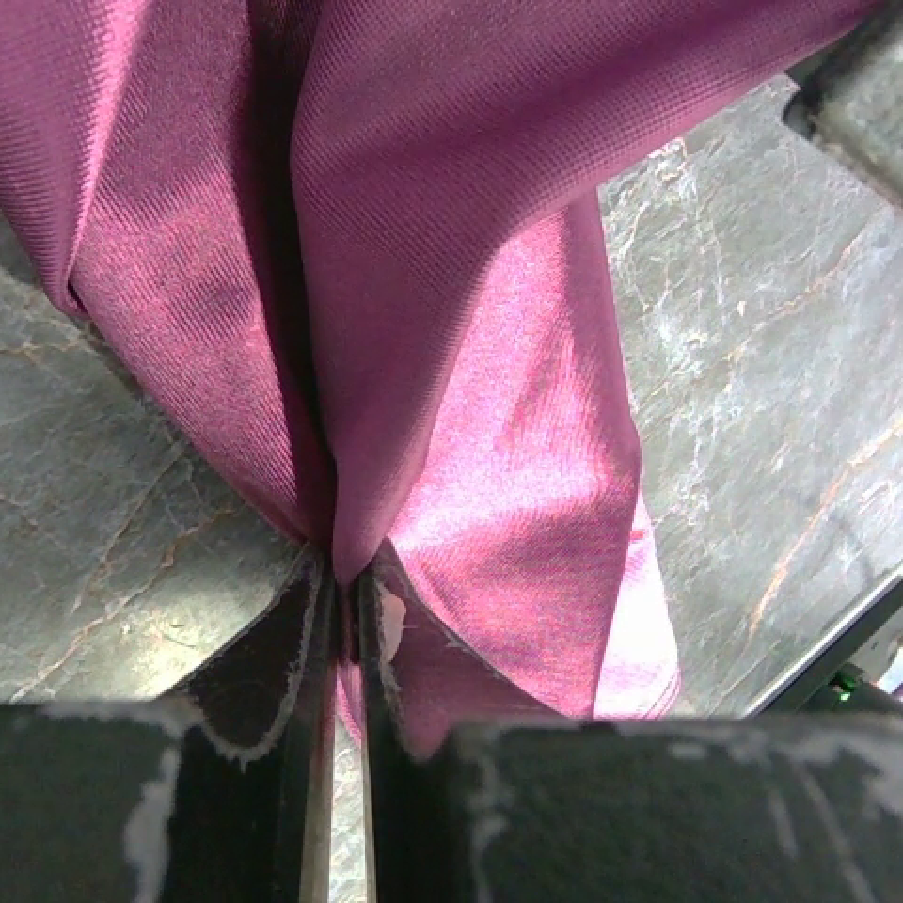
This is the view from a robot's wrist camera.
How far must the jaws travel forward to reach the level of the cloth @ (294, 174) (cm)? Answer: 1.6 cm
